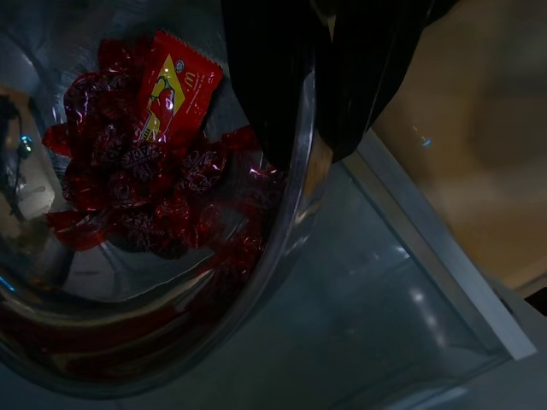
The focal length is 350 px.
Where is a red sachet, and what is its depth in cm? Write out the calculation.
Position in the image: (181, 80)
Edges: (160, 142), (191, 49)
Span in pixels = √((191 - 160)² + (142 - 49)²) = 98 px
Physical span ≈ 3.9 cm
Distance from the camera = focal length · physical span / span in pixels = 350 · 3.9 / 98 = 13.9 cm
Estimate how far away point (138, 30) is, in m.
0.151
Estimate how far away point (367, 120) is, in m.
0.070
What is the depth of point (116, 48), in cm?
15.2
